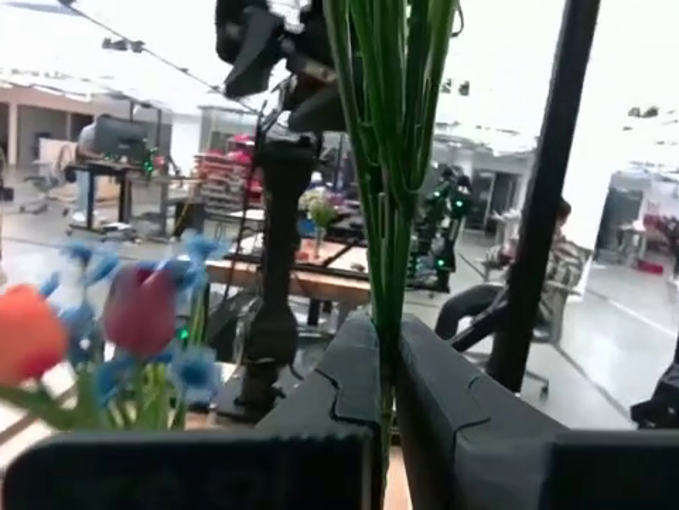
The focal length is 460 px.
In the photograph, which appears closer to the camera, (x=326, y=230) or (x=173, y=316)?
(x=173, y=316)

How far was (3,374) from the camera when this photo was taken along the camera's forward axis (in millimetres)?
206

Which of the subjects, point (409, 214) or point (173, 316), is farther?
point (173, 316)

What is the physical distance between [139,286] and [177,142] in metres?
5.32

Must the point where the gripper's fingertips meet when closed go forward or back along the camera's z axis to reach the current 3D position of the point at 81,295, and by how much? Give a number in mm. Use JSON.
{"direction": "forward", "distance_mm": 139}

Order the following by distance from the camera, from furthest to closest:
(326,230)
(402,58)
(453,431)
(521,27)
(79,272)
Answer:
(521,27) → (326,230) → (79,272) → (402,58) → (453,431)

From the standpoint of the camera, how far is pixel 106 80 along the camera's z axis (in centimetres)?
477.8

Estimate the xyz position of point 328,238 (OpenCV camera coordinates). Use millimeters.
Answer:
(-54, -85, 2399)

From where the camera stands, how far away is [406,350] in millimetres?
89

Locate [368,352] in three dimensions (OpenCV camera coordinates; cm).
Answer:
(0.5, 1.8, 8.4)

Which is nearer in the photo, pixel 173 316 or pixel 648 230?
pixel 173 316

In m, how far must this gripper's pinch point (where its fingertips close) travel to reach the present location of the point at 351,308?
1.58

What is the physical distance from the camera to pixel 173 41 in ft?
15.09

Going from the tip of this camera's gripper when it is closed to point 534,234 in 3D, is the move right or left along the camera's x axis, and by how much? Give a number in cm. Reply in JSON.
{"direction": "right", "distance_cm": 24.8}

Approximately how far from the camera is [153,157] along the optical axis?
5.06 m

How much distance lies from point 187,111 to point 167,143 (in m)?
0.43

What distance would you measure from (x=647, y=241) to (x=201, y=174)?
480.7 centimetres

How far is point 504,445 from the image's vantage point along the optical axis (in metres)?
0.05

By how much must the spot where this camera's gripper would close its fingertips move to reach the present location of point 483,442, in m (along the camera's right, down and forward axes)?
(0.006, 0.004, -0.052)

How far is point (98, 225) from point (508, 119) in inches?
178.48

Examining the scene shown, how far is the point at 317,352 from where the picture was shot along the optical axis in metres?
2.49

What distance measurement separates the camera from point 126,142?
16.194 ft

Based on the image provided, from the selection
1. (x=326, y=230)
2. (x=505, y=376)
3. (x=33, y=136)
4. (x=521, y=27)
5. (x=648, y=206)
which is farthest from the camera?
(x=33, y=136)

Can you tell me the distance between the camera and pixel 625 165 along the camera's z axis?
13.890 feet

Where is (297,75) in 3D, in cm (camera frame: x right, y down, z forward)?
(-3.4, -14.5, 37.3)

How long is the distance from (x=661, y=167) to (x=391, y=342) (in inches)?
204.00

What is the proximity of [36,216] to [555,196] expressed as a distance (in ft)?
19.24
